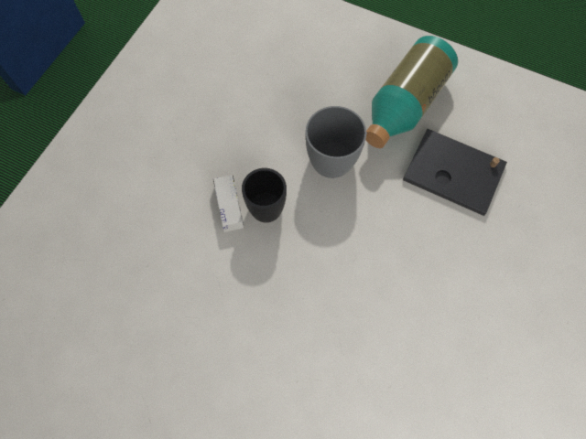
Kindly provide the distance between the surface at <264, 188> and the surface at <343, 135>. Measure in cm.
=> 12.8 centimetres
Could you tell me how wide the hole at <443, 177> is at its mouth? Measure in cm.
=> 2.1 centimetres
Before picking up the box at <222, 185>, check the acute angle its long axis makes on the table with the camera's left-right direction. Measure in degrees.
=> 77°
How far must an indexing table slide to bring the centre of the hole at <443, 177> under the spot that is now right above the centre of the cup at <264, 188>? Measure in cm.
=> 23.0 centimetres
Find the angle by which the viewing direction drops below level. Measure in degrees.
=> 68°
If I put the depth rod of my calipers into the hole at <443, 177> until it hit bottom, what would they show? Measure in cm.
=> 0.5 centimetres
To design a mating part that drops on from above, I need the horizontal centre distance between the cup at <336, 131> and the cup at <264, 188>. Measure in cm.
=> 11.0 centimetres
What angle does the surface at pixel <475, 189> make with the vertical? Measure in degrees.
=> 90°
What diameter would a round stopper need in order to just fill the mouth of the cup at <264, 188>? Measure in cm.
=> 4.6 centimetres
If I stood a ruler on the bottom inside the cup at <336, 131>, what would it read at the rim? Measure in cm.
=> 6.7 centimetres
